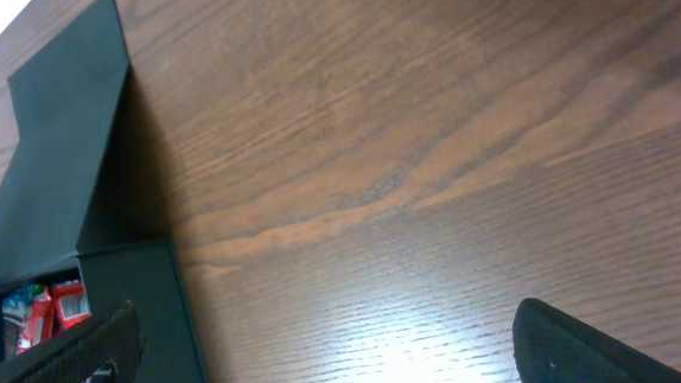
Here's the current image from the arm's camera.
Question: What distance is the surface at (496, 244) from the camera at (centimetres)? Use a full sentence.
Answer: Measured from the camera, the surface at (496, 244) is 21.9 cm away.

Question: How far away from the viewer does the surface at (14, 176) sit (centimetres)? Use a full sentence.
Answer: The distance from the camera to the surface at (14, 176) is 38.0 cm.

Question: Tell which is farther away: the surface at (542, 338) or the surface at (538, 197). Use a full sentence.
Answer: In this photo, of the surface at (542, 338) and the surface at (538, 197), the more distant one is the surface at (538, 197).

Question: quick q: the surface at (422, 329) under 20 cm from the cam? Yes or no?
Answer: no

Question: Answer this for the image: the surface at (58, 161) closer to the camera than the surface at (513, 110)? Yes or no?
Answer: no

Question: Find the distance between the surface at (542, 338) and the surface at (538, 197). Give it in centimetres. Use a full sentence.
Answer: distance from the surface at (542, 338) to the surface at (538, 197) is roughly 14.7 cm

